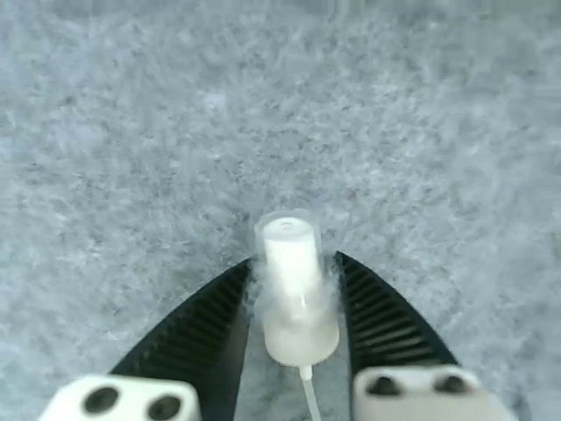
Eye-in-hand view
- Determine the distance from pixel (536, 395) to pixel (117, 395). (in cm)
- 15.0 cm
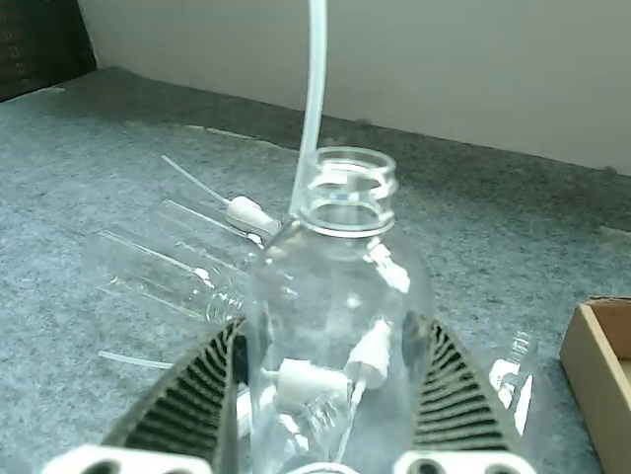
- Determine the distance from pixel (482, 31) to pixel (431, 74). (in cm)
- 6.0 cm
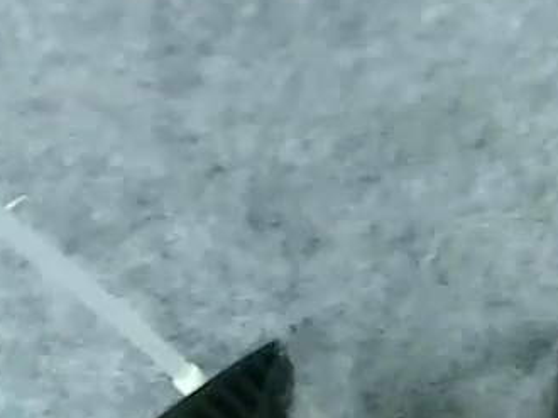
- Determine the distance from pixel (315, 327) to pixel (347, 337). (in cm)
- 0.6 cm
